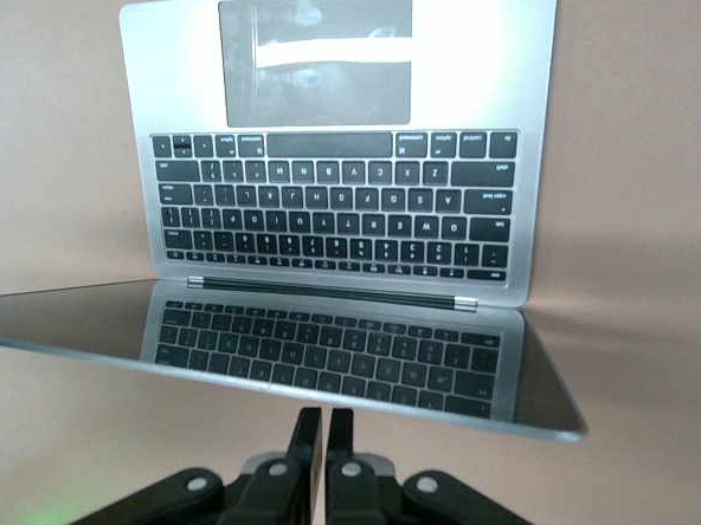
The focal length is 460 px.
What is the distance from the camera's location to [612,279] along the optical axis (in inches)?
11.97

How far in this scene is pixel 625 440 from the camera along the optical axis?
0.329m

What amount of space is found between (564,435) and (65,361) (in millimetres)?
480

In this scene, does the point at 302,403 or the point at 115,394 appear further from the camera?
the point at 115,394

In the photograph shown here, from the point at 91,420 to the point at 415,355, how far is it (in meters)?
0.422

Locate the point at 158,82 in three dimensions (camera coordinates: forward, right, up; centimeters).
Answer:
(35.0, -14.6, 13.7)

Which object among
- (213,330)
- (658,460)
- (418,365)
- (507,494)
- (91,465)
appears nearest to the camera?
(418,365)

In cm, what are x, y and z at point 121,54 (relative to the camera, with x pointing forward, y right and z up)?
(36.0, -17.9, 16.2)

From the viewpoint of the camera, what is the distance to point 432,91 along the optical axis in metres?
0.297

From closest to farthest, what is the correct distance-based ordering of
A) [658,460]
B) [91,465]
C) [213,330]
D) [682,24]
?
1. [213,330]
2. [682,24]
3. [658,460]
4. [91,465]

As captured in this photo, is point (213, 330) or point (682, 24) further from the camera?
point (682, 24)

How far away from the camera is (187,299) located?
0.326 metres

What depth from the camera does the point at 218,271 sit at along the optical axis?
14.91 inches

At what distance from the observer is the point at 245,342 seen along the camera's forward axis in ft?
0.724

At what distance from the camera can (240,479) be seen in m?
0.119

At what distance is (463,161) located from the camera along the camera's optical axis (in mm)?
303

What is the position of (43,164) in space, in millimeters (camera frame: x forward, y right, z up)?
(408, -272, 87)

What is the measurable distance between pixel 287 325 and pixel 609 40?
9.95 inches

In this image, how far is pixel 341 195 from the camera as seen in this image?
0.332 meters

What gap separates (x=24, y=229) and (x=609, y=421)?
52.9 cm

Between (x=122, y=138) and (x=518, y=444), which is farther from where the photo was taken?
(x=122, y=138)

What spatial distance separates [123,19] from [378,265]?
0.873 feet

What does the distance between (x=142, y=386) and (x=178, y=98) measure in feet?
0.892
